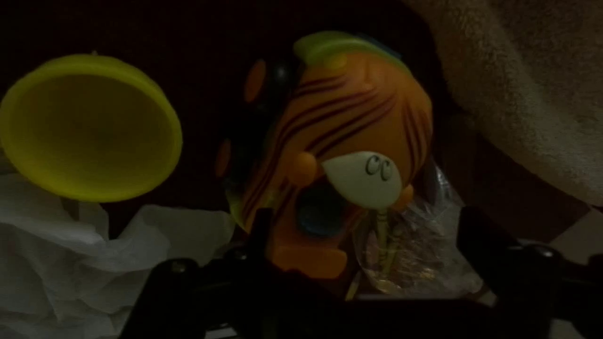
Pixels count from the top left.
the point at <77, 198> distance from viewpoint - 142 mm
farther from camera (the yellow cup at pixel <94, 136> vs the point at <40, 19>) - the yellow cup at pixel <94, 136>
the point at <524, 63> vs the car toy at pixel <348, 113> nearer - the car toy at pixel <348, 113>
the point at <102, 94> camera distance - 141 mm
